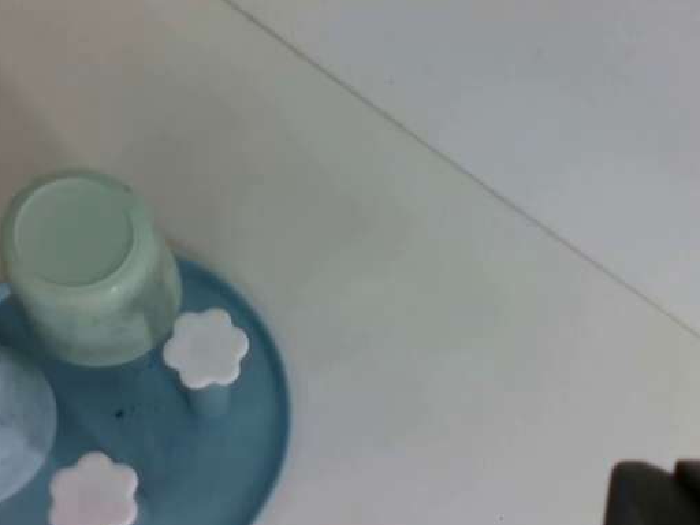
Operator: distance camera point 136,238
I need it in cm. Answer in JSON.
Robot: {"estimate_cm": 31.9}
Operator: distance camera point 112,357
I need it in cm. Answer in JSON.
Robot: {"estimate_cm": 36.4}
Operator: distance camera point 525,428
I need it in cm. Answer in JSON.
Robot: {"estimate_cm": 48.4}
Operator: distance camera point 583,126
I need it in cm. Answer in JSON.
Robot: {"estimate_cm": 51.2}
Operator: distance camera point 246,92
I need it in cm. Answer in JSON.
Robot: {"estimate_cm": 52.0}
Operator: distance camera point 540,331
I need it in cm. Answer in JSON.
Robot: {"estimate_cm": 50.5}
